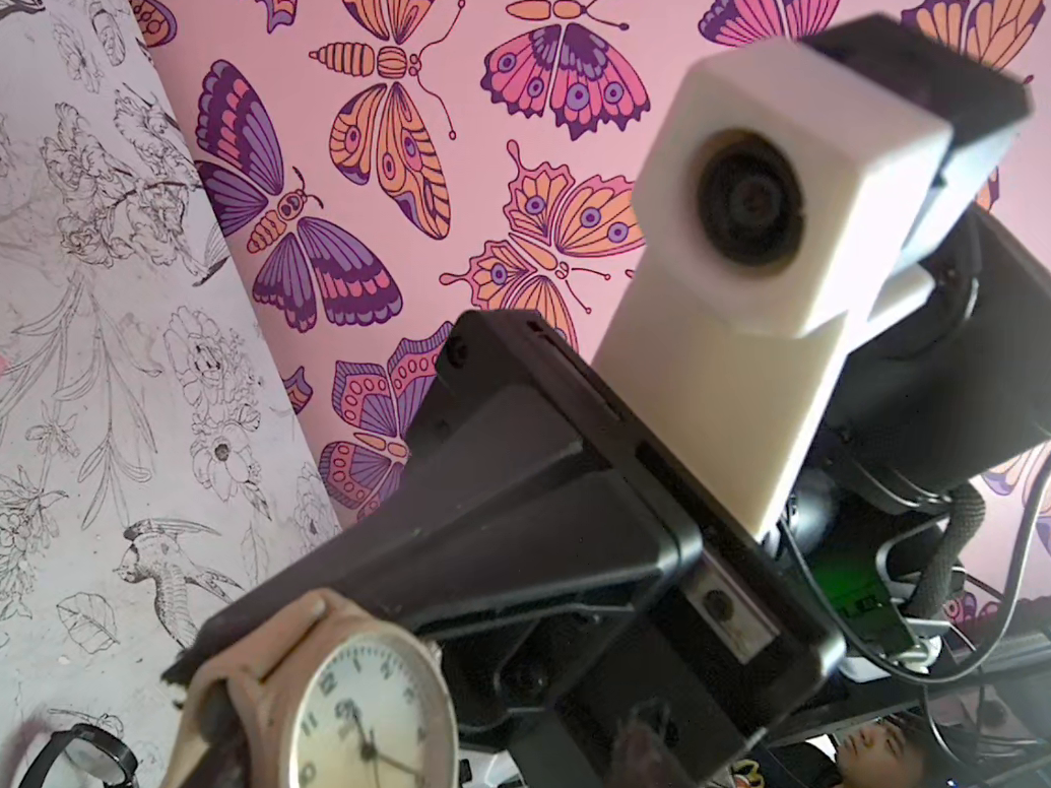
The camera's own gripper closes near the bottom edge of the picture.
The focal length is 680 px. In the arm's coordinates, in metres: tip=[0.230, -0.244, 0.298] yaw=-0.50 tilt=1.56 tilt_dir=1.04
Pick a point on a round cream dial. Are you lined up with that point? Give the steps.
Round cream dial: at (363, 757)
Where the gripper would land if lowered vertically: (443, 760)
Gap right in the picture: about -0.009 m
Gap up in the picture: about -0.003 m
Picture right, in the arm's axes = (cos(yaw), sin(yaw)) = (cos(-0.50), sin(-0.50)) = (0.878, -0.479)
Picture up, in the arm's axes = (-sin(yaw), cos(yaw)) = (0.479, 0.878)
Move = gap right * picture right + gap up * picture up = -0.009 * (0.878, -0.479) + (-0.003) * (0.479, 0.878) = (-0.009, 0.002) m
Goal = tip + move = (0.230, -0.244) + (-0.009, 0.002) = (0.221, -0.242) m
Length of the move = sqrt((-0.009)^2 + 0.002^2) = 0.009 m
Lined up (within 0.02 m)? 0.009 < 0.02, so yes
